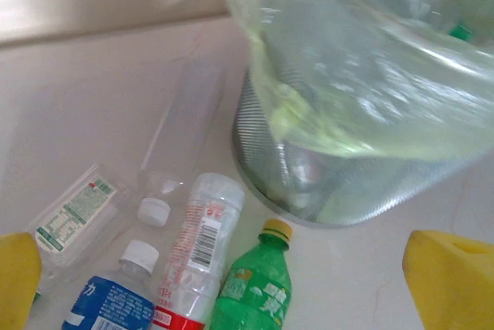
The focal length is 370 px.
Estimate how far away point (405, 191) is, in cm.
32.6
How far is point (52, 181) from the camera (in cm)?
39.6
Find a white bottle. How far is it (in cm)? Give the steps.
Location: (192, 273)
Endpoints: (171, 252), (223, 267)
Span in the image = sqrt((223 - 171)**2 + (267 - 252)**2) = 54 px
Real span ~ 4.9 cm
Depth = focal length * real span / span in the image = 370 * 4.9 / 54 = 33.6 cm
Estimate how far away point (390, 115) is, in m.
0.193
